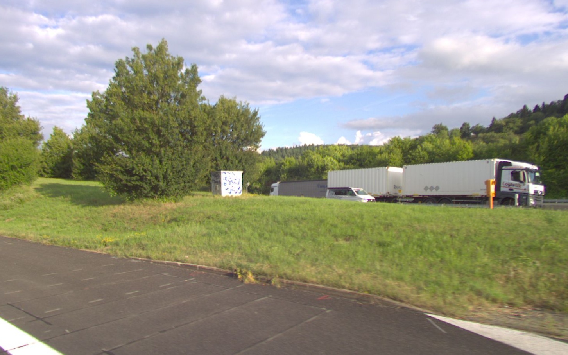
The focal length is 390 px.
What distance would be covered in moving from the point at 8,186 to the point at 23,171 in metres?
1.60

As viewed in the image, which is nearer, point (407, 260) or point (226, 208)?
point (407, 260)

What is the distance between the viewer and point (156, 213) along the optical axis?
17024 mm

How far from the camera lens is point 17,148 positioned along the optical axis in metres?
28.5

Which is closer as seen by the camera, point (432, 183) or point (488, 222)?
point (488, 222)

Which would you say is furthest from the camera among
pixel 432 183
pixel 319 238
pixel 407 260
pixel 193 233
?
pixel 432 183

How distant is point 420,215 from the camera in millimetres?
12454

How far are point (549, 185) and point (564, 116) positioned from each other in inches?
589

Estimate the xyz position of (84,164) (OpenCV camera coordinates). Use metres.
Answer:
(-23.22, -1.56, 43.45)

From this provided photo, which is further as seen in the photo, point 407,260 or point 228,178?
point 228,178

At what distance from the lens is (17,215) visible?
71.1 ft

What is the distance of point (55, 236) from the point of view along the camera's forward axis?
1322cm

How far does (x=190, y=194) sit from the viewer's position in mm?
19204

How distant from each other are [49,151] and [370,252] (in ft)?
188

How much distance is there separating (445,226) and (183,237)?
6823 millimetres

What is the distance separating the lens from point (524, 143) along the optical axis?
221ft

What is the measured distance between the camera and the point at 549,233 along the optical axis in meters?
8.82

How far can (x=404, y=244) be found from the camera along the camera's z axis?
848cm

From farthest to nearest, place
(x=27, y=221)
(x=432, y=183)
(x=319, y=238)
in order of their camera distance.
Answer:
1. (x=432, y=183)
2. (x=27, y=221)
3. (x=319, y=238)

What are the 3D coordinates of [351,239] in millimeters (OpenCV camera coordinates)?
(1616, 1470, 9640)

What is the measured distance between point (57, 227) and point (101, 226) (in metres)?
2.65

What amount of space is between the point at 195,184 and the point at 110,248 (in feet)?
30.7

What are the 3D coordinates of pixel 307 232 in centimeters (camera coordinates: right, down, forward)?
(60, 141, 1043)
